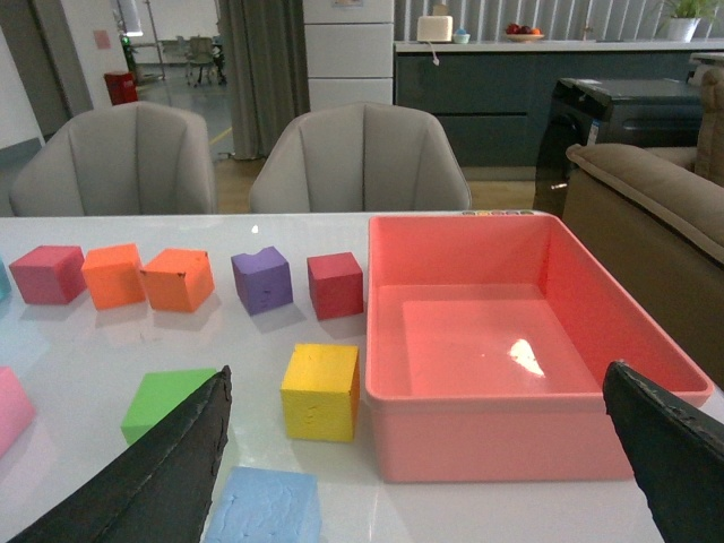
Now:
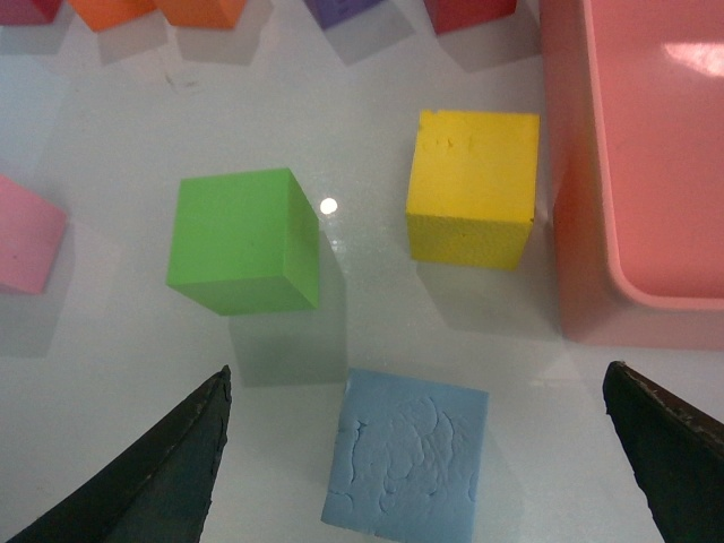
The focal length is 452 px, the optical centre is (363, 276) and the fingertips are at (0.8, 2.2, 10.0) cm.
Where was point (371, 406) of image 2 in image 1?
[242, 487]
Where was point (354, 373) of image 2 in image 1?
[235, 470]
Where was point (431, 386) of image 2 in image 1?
[281, 473]
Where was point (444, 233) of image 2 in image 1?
[303, 406]
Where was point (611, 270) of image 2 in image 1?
[366, 386]
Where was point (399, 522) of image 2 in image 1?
out of view
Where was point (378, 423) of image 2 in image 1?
[245, 496]
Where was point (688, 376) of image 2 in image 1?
[455, 506]
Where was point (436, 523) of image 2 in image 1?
out of view
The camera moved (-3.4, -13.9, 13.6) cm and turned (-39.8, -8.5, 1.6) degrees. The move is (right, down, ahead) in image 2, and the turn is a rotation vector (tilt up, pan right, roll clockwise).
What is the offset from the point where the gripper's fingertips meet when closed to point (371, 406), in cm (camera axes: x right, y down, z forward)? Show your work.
Same point in image 1: (242, 487)
Lens distortion: small
Corrected for the turn = (242, 487) rotated by (39.8, 8.5, -1.6) degrees = (320, 157)
Shift in y = 157 - 406 = -249 px
Pixels from centre = 157 - 276 = -119 px
Depth = (focal length * move down - pixels from centre * move ahead) / shift = (452 * (-13.9) - (-119) * 13.6) / (-249) = (-6282.8 - (-1618.4)) / (-249) = -4664.4 / (-249) = 18.7 cm
Right of the camera = (x - centre x) * depth / focal length = (371 - 363) * 18.7 / 452 = 0.3 cm
Down from the camera = (y - centre y) * depth / focal length = (406 - 276) * 18.7 / 452 = 5.4 cm
From the fingertips = (right, down, depth) - fingertips = (0.3, 5.4, 18.7) - (0.8, 2.2, 10.0) = (-0.5, 3.2, 8.7) cm
If I closed now, would that point be between the fingertips? no
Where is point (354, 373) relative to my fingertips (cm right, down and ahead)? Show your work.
Same point in image 1: (235, 470)
Lens distortion: small
Corrected for the turn = (235, 470) rotated by (39.8, 8.5, -1.6) degrees = (312, 143)
Shift in y = 143 - 373 = -230 px
Pixels from centre = 143 - 276 = -133 px
Depth = (focal length * move down - pixels from centre * move ahead) / shift = (452 * (-13.9) - (-133) * 13.6) / (-230) = (-6282.8 - (-1808.8)) / (-230) = -4474 / (-230) = 19.5 cm
Right of the camera = (x - centre x) * depth / focal length = (354 - 363) * 19.5 / 452 = -0.4 cm
Down from the camera = (y - centre y) * depth / focal length = (373 - 276) * 19.5 / 452 = 4.2 cm
From the fingertips = (right, down, depth) - fingertips = (-0.4, 4.2, 19.5) - (0.8, 2.2, 10.0) = (-1.2, 2.0, 9.5) cm
If I closed now, would that point be between the fingertips? no
